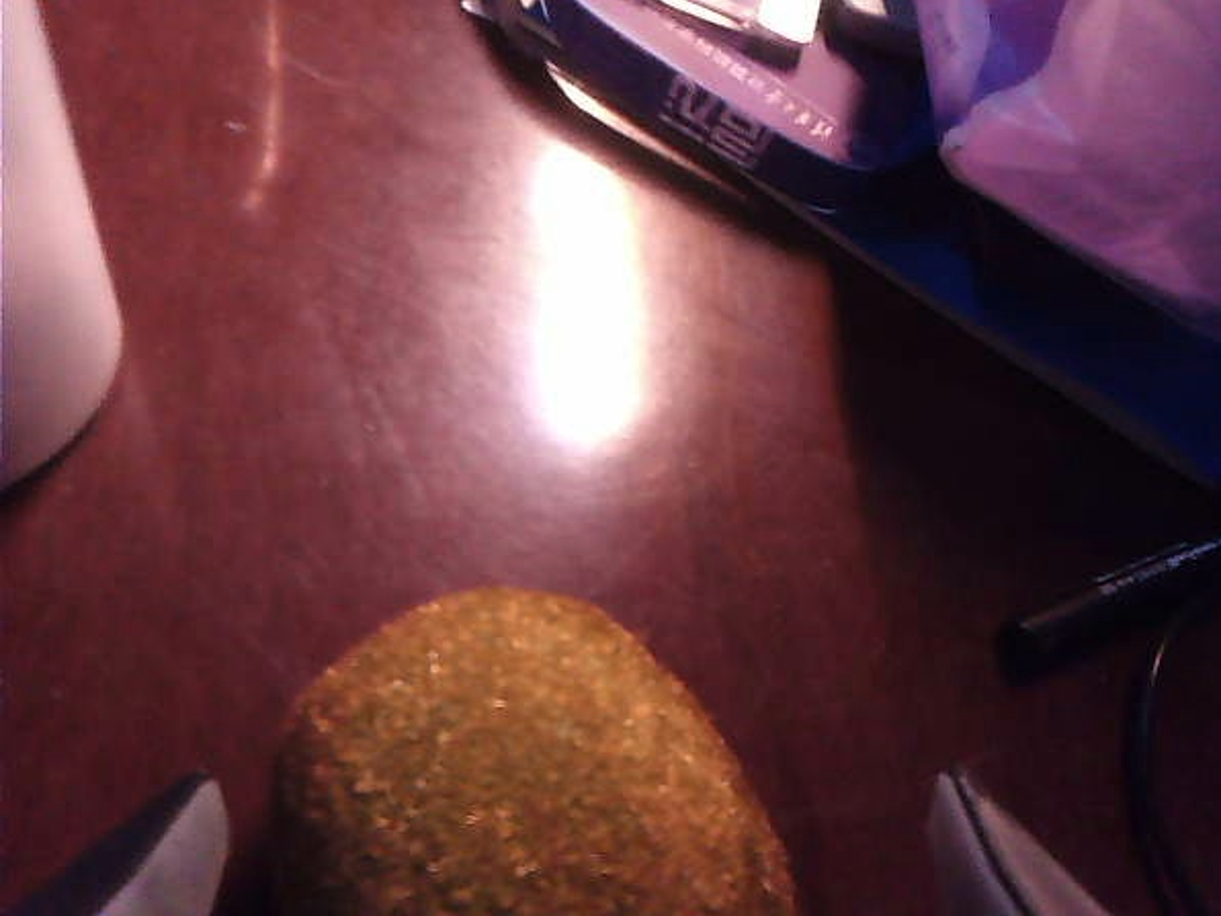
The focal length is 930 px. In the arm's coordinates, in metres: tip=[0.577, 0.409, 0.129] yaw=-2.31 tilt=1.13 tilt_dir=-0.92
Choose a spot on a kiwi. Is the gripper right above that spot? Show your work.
Kiwi: pixel (523, 765)
Spot straight below the gripper: (556, 798)
Gap right in the picture ≈ -0.004 m
Gap up in the picture ≈ 0.003 m
Picture right, in the arm's axes = (cos(yaw), sin(yaw)) = (cos(-2.31), sin(-2.31)) = (-0.674, -0.739)
Picture up, in the arm's axes = (-sin(yaw), cos(yaw)) = (0.739, -0.674)
Move = gap right × picture right + gap up × picture up = -0.004 × (-0.674, -0.739) + 0.003 × (0.739, -0.674) = (0.005, 0.001) m
Goal = tip + move = (0.577, 0.409) + (0.005, 0.001) = (0.582, 0.410) m
Length of the move = √(0.005² + 0.001²) = 0.005 m
Lined up (within 0.02 m)? 0.005 < 0.02, so yes
